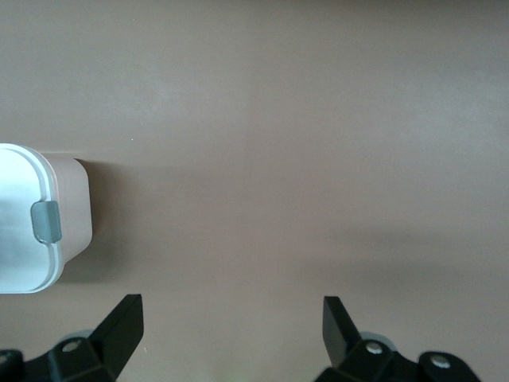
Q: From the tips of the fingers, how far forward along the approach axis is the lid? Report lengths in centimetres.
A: 29.5 cm.
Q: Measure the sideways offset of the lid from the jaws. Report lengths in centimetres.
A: 32.6 cm to the left.
